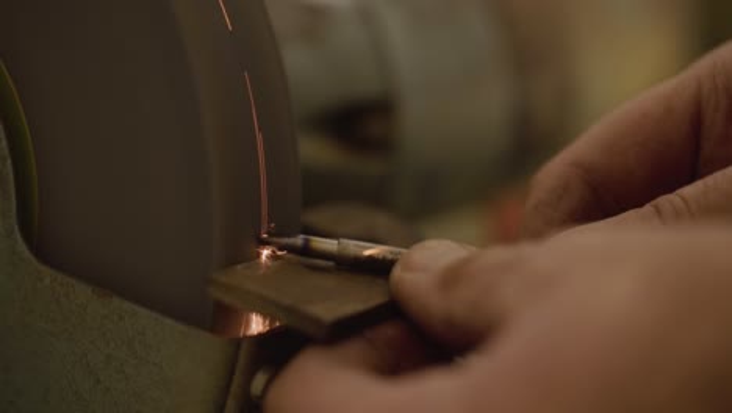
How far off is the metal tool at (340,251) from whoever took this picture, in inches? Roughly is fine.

11 in

